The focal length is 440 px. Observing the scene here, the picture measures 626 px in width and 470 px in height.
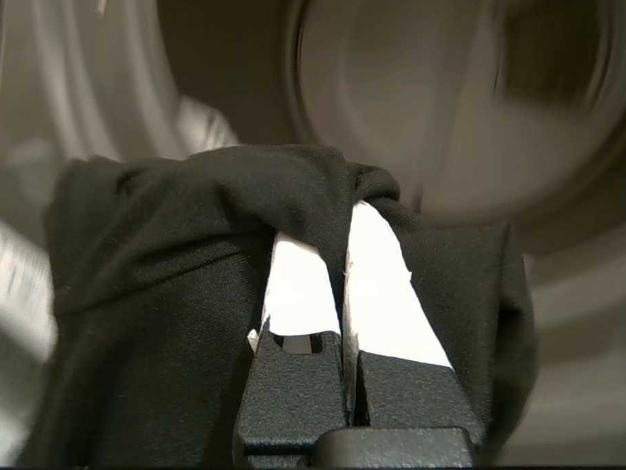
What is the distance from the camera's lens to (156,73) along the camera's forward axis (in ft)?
1.114

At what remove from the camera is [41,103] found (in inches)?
13.83

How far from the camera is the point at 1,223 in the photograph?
40.8cm

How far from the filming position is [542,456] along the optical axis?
29.6 cm

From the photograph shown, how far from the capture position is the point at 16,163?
0.380 m

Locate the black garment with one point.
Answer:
(182, 258)

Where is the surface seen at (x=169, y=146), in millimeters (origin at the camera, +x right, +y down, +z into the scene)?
(-114, -71, 351)

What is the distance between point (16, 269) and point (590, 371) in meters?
0.480

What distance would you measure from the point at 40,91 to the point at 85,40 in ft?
0.182

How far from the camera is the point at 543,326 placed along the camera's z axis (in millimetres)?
295

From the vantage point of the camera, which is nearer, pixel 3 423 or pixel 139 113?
pixel 139 113

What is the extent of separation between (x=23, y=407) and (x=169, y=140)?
0.355m

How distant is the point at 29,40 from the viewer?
0.339 m

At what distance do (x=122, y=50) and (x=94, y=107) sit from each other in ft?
0.171

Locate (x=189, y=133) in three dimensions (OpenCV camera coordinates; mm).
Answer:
(-97, -81, 350)

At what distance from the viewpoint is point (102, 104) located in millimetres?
355
